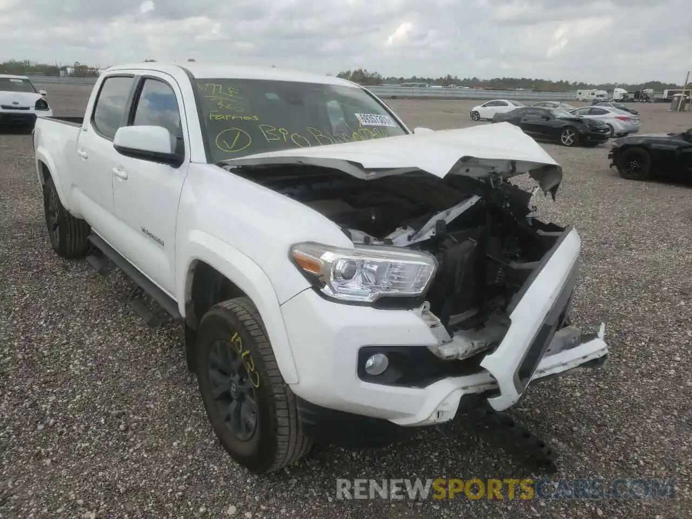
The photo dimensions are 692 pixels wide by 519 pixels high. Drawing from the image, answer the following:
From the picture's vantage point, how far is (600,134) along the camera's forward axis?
16938 millimetres

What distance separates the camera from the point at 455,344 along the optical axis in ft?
7.32

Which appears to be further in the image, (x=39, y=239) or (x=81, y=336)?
(x=39, y=239)

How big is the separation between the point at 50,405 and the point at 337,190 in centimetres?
202

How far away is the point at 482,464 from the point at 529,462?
24cm

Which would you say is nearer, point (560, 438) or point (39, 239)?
point (560, 438)

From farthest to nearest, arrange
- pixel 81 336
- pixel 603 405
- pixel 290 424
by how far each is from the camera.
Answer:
pixel 81 336, pixel 603 405, pixel 290 424

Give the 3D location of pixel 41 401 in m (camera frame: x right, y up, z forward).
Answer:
(-1.73, -0.81, 3.01)

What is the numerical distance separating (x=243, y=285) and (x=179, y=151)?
3.58ft

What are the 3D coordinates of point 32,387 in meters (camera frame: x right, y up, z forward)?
(-1.86, -0.76, 3.14)

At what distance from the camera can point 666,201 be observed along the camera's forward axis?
9.20 metres

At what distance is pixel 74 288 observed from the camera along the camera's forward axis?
456 centimetres

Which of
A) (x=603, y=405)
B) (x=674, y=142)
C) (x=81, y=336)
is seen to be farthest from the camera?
(x=674, y=142)

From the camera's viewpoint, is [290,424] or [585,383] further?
[585,383]

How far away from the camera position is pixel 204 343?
2545 mm

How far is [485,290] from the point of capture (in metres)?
2.61

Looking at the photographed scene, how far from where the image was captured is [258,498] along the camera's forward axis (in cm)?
236

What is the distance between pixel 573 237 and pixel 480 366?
1.11 metres

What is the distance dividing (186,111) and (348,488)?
7.12 ft

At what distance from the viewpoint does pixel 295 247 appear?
201 centimetres

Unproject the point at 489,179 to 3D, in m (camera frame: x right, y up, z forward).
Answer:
(0.69, 0.39, 2.54)

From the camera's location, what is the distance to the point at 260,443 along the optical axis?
2.26 meters

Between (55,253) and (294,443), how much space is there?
4.28 meters
